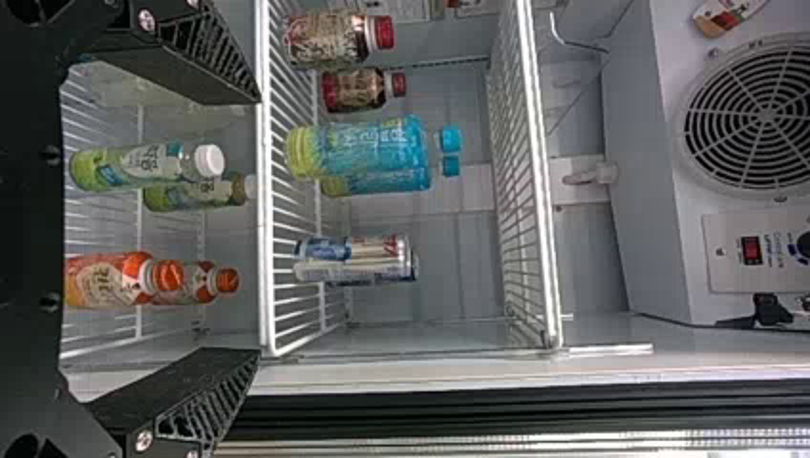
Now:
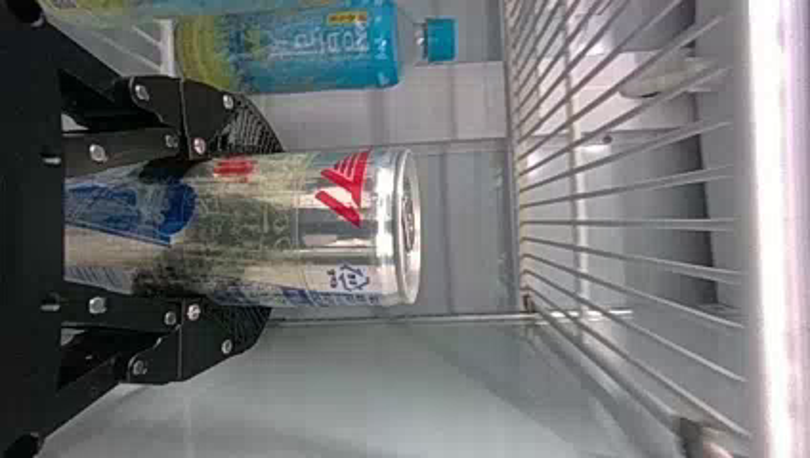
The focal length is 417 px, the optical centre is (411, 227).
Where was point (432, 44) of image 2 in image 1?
[447, 170]
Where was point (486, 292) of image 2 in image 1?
[486, 306]
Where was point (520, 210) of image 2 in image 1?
[504, 254]
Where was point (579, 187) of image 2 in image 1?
[521, 242]
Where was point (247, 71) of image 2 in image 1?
[354, 185]
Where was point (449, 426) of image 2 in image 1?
[456, 346]
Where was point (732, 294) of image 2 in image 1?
[634, 303]
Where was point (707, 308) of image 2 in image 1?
[622, 312]
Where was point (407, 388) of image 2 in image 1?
[438, 340]
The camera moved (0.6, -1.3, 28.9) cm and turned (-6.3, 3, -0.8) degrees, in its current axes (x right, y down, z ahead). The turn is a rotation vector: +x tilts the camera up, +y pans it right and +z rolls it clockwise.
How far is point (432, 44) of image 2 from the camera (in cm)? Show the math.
Match in image 1: (447, 170)
Lens distortion: small
With the camera's turn undone = (447, 170) rotated by (6.3, -3, 0.8) degrees = (427, 123)
Disparity in y = 123 - 44 = 79 px
Pixels from centre = 123 - 227 = -104 px
Depth = (focal length * move down - pixels from centre * move ahead) / disparity = (417 * (-1.3) - (-104) * 28.9) / 79 = (-542.1 - (-3005.6)) / 79 = 2463.5 / 79 = 31.2 cm
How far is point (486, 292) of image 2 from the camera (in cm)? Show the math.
Match in image 1: (486, 306)
Lens distortion: small
With the camera's turn undone = (486, 306) rotated by (6.3, -3, 0.8) degrees = (462, 260)
Disparity in y = 260 - 292 = -32 px
Pixels from centre = 260 - 227 = 33 px
Depth = (focal length * move down - pixels from centre * move ahead) / disparity = (417 * (-1.3) - 33 * 28.9) / (-32) = (-542.1 - 953.7) / (-32) = -1495.8 / (-32) = 46.7 cm
